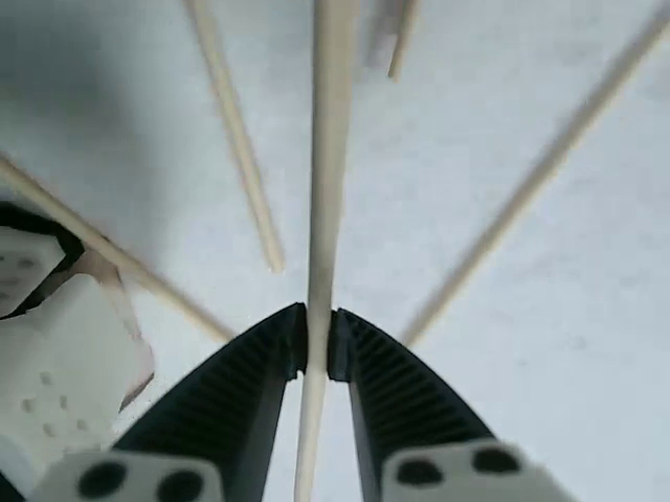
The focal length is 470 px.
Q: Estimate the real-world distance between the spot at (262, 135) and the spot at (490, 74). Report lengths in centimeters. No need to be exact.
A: about 10 centimeters
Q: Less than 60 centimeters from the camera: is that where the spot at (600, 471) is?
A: yep
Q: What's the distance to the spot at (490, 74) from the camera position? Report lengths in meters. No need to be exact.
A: about 0.20 meters
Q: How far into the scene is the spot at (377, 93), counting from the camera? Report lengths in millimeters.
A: about 194 millimeters
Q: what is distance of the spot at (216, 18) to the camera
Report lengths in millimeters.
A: about 173 millimeters
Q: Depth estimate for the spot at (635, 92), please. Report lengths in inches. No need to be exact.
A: about 8 inches
